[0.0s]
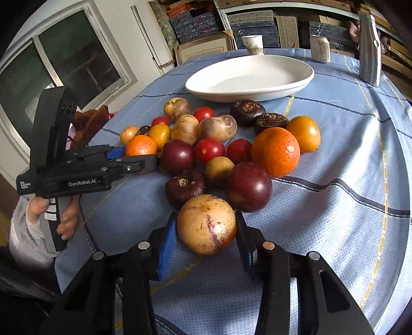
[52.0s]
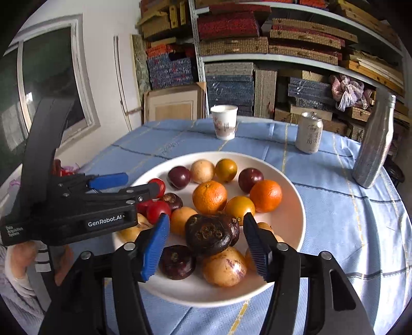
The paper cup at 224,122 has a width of 2.5 in.
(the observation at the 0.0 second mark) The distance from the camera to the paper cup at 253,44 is 14.6 in.
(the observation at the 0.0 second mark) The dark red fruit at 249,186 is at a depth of 4.3 in.
